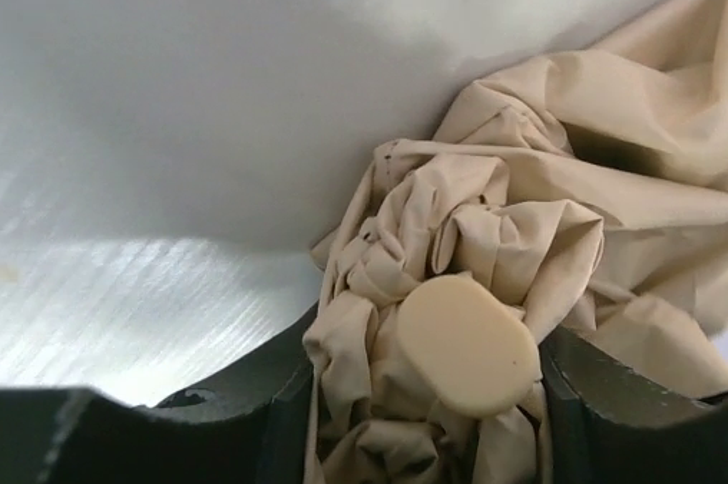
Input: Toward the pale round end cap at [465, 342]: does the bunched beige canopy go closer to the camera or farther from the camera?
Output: closer
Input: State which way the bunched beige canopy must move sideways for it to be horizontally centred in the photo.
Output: left
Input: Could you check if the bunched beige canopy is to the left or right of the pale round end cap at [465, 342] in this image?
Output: right
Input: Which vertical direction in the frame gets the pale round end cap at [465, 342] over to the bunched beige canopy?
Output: up
